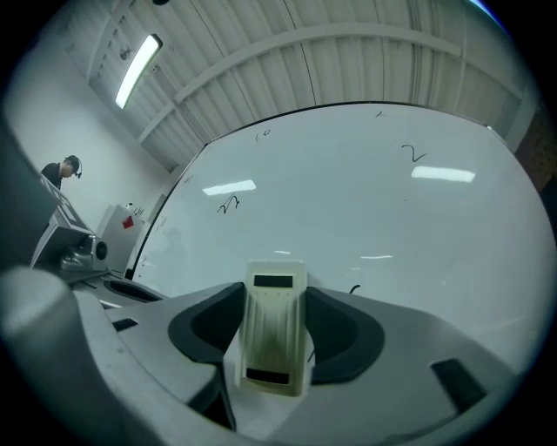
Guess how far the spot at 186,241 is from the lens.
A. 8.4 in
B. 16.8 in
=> A
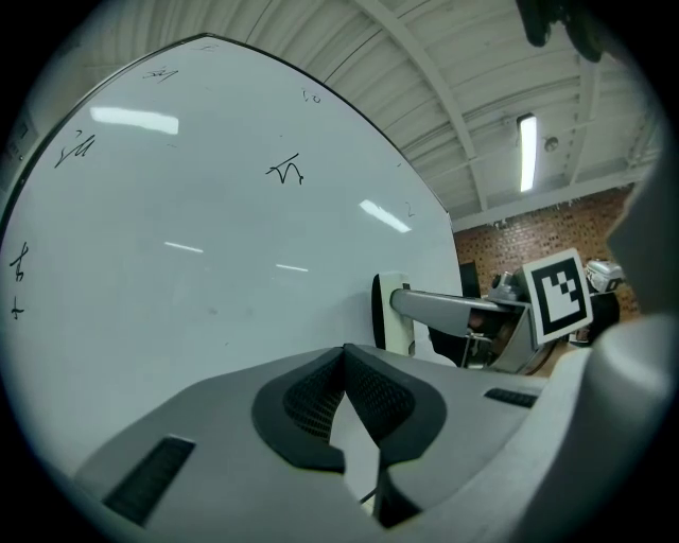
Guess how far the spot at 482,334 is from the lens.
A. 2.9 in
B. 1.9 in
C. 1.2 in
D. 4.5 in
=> D
